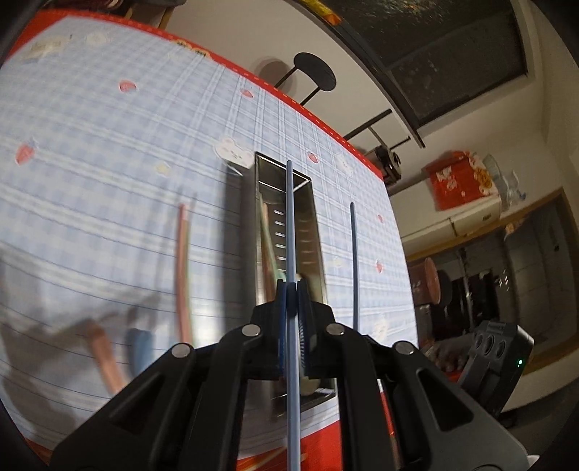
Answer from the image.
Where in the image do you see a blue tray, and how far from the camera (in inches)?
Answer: can't see any blue tray
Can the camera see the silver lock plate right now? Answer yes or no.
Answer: no
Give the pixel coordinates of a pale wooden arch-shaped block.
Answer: not found
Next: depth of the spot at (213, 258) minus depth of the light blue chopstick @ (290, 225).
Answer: 2 inches
